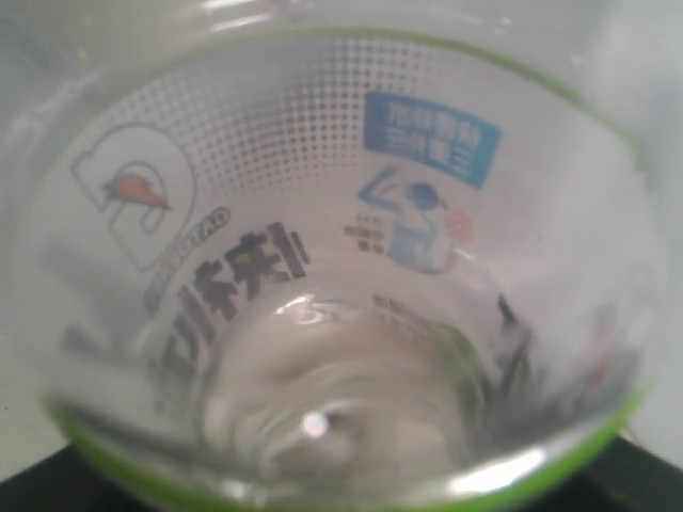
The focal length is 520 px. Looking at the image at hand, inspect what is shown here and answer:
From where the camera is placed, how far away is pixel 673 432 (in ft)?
0.788

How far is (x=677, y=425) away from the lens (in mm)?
240
